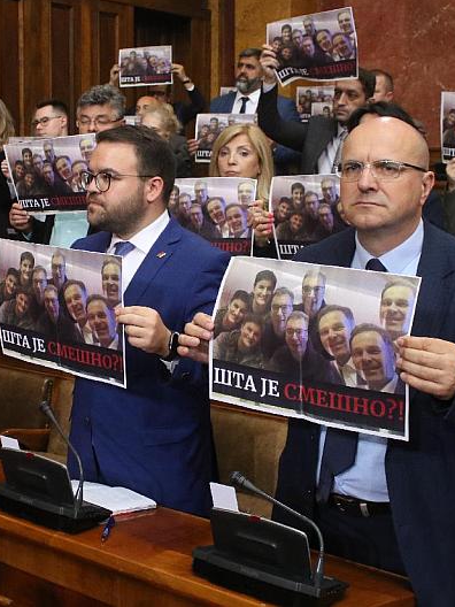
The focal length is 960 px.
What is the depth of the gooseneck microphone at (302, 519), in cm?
169.1
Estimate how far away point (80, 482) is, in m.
1.980
